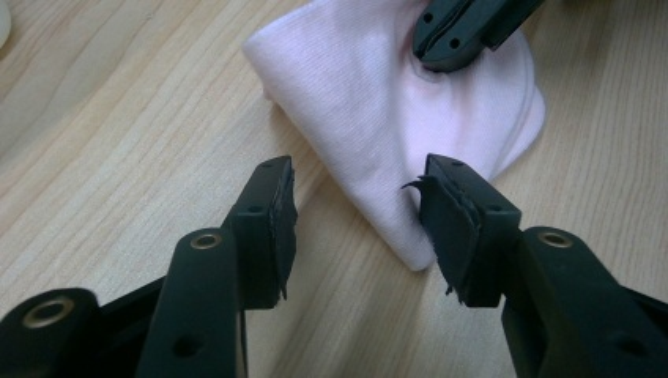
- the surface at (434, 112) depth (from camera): 10.9 cm
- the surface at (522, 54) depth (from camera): 11.6 cm
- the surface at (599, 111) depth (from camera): 13.7 cm
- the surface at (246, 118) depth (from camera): 12.7 cm
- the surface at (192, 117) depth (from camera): 12.6 cm
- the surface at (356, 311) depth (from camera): 9.9 cm
